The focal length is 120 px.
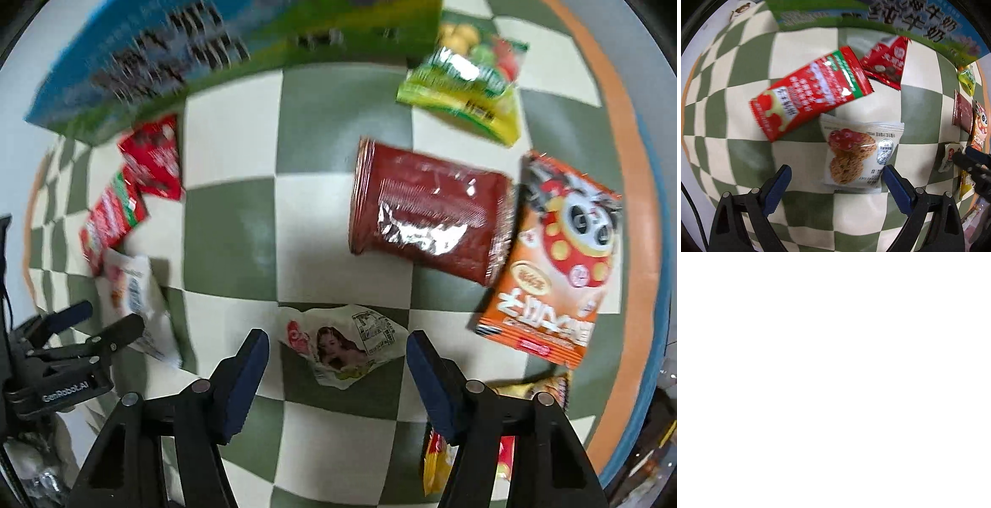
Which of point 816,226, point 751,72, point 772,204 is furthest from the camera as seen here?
point 816,226

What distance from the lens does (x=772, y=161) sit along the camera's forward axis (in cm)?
12.6

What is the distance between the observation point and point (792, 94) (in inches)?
4.38

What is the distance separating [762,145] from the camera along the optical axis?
0.123m

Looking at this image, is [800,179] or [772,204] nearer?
[772,204]

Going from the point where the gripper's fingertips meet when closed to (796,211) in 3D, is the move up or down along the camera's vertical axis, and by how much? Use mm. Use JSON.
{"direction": "down", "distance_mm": 83}

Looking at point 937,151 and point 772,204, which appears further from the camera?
point 937,151

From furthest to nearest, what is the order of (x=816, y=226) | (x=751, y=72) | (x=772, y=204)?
(x=816, y=226), (x=751, y=72), (x=772, y=204)

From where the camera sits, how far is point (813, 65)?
10.8 centimetres

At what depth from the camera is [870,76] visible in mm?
114

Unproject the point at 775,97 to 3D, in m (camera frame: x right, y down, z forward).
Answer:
(-0.066, -0.035, 0.111)

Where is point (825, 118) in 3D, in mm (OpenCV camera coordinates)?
(-11, -11, 115)

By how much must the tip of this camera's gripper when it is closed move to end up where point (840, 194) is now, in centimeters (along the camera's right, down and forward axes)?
(0.4, 4.6, 0.4)

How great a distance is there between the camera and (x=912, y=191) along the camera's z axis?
6.3 centimetres

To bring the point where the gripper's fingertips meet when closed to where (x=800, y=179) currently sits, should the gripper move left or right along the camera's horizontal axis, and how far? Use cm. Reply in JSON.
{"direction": "left", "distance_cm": 4.3}

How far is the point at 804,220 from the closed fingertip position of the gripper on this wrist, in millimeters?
113

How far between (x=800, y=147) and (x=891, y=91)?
115 millimetres

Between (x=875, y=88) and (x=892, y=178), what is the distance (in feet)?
0.292

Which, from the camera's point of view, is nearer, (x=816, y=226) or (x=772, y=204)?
(x=772, y=204)

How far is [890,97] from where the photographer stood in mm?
115

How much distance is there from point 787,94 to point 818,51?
0.185 ft

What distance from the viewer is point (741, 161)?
0.418 ft

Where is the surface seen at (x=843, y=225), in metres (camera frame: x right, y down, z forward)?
(0.008, 0.143, 0.137)

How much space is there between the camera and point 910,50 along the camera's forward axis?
0.107 meters

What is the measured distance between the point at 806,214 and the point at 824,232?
5.1cm

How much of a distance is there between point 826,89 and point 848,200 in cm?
13.5

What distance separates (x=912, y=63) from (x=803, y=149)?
0.542 feet
